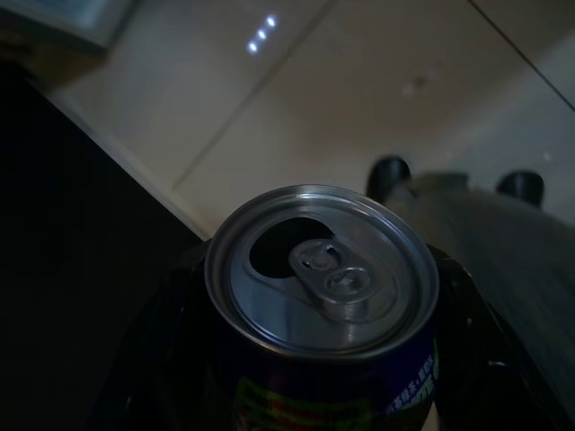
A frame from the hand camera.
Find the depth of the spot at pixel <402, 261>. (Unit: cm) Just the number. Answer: 8.2
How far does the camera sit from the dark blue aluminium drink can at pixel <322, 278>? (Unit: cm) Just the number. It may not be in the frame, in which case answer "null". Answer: 7.7
